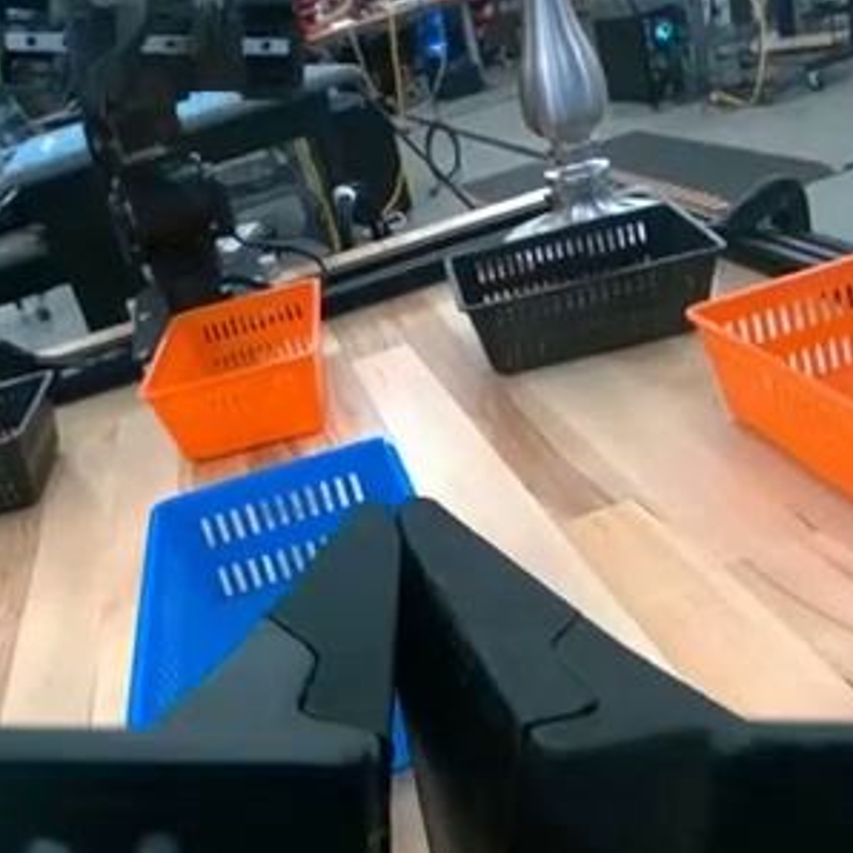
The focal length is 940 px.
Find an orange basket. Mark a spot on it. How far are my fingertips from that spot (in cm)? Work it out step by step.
Where the fingertips would meet: pixel (387, 543), depth ~ 10.9 cm
Orange basket: pixel (230, 390), depth ~ 55.7 cm
Forward = object depth - fingertip depth = 55.7 - 10.9 = 44.8 cm
Right of the fingertips ~ -5.0 cm
Down from the fingertips ~ -1.5 cm
Straight-line distance = sqrt(forward**2 + right**2 + down**2) = sqrt(44.8**2 + (-5.0)**2 + (-1.5)**2) = 45.1 cm
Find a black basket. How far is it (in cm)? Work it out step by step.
Position in the image: (582, 290)
Edges: (471, 316), (716, 256)
Span in the image = sqrt((716 - 471)**2 + (316 - 256)**2) = 252 px
Actual span ~ 14.3 cm
Distance from the camera = focal length * actual span / span in the image = 940 * 14.3 / 252 = 53.3 cm
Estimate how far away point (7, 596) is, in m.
0.499
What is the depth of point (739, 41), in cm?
428.6
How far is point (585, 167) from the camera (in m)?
0.660
